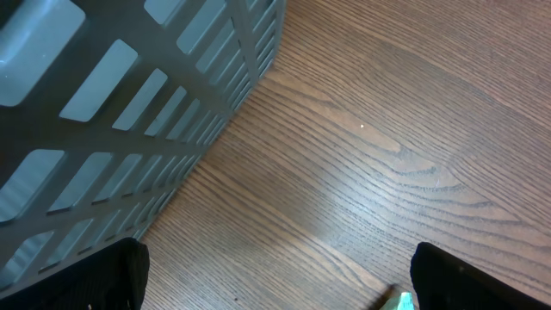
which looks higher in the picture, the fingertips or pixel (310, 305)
The fingertips are higher in the picture.
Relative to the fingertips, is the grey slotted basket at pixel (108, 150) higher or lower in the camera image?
In the camera image, the grey slotted basket at pixel (108, 150) appears higher than the fingertips.
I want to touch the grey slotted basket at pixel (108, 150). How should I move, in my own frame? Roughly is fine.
You'd move 3 inches left, 1 inch up and 1 inch forward.
